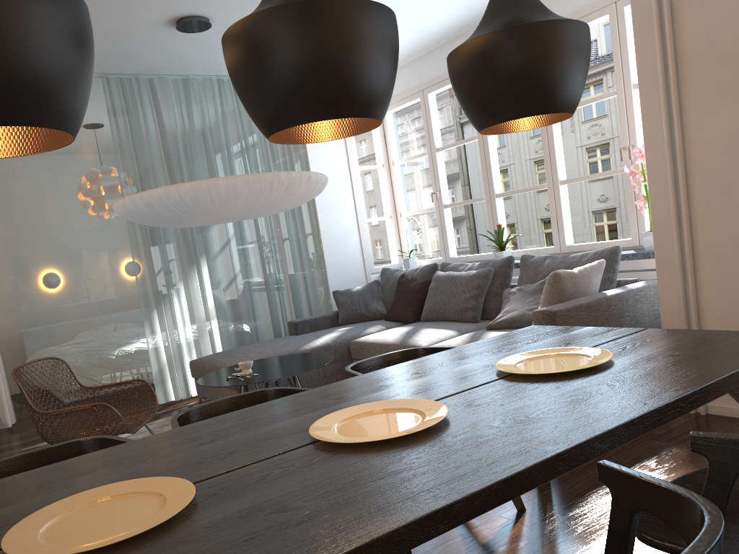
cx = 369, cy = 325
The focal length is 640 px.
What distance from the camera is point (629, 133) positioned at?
4384 mm

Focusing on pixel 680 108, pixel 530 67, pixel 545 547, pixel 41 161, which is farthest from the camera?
pixel 41 161

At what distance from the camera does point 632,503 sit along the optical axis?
3.68 ft

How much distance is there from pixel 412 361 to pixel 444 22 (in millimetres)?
3812

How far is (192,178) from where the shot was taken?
18.1 feet

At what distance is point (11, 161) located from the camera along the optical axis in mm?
4745

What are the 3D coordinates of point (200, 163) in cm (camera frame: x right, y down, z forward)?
(-146, -140, 554)

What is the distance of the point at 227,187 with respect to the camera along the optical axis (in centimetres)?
377

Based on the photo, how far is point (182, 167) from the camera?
545cm

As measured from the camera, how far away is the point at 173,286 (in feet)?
17.8

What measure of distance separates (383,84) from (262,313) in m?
4.60

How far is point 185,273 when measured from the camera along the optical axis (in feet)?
18.0

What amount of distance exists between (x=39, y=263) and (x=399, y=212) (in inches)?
135

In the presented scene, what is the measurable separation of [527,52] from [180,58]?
4076 mm

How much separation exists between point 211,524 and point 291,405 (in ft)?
2.75

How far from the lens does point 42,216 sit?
4.87 metres

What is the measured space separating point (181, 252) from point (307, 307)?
1299mm

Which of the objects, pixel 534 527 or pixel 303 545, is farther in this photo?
pixel 534 527

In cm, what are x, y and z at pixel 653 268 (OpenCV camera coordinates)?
(182, -36, 409)

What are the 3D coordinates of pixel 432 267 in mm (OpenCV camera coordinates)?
(543, -491, 5490)

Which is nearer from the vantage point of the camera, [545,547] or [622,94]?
[545,547]

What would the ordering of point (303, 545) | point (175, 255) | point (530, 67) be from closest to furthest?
point (303, 545) < point (530, 67) < point (175, 255)

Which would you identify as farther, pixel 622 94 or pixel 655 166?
pixel 622 94
